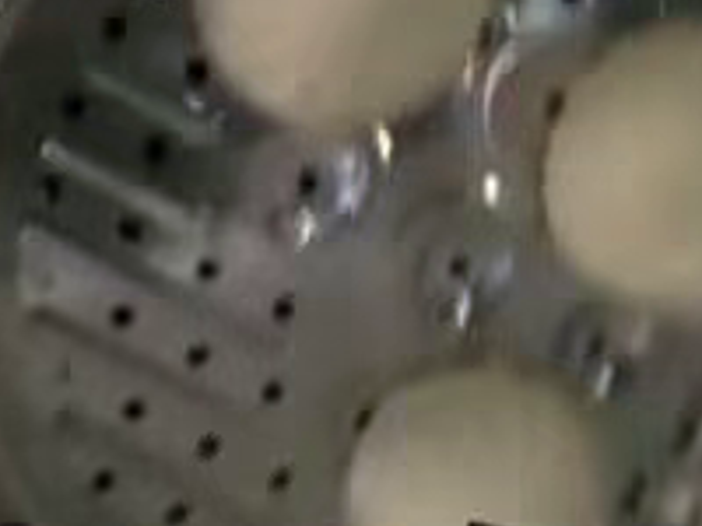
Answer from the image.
Is the point at 29,285 less than 20 centimetres from the camera? Answer yes or no. -> No.
Depth estimate for the point at 222,499, please. -> 34.5 centimetres.
The point at 226,82 is how far from the camera? -> 31.2 centimetres.
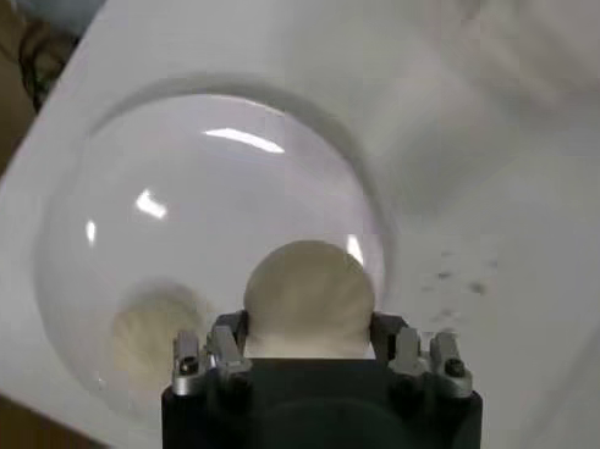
Is the cream bun at 307,299 less than 40 centimetres from the camera? Answer yes or no. -> Yes.
Depth estimate for the point at 15,86, please. -> 102.1 centimetres.
The point at 291,420 is how far from the camera? -> 13.1 centimetres.
